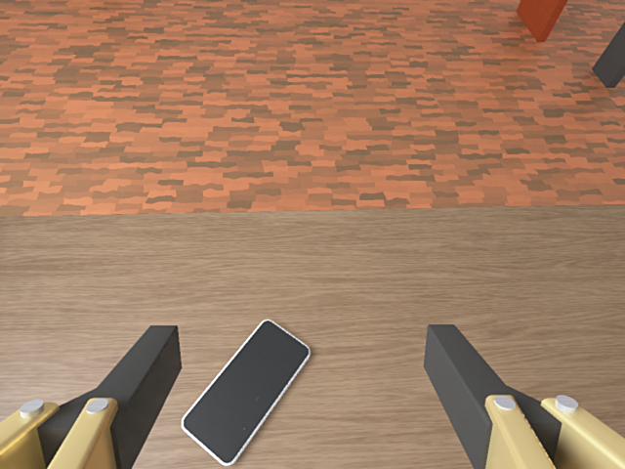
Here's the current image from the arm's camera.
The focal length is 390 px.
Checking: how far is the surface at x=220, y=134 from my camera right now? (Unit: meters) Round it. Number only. 1.8
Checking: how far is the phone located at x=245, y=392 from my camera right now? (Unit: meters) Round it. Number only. 0.5
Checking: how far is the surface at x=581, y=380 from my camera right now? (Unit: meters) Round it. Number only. 0.5
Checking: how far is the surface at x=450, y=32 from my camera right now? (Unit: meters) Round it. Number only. 2.3
